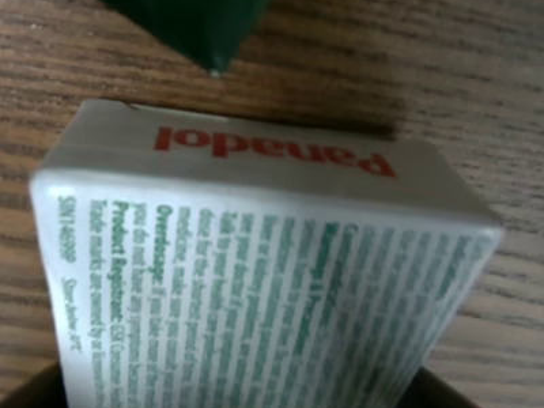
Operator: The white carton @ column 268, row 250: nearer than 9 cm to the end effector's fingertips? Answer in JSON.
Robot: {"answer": true}
